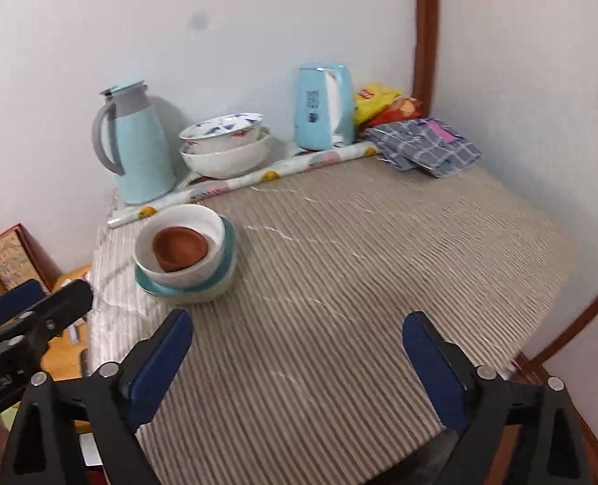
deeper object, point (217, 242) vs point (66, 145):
Point (66, 145)
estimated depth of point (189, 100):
537 mm
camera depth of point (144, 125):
422 mm
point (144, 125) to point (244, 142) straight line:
199 mm
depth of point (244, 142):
496 mm
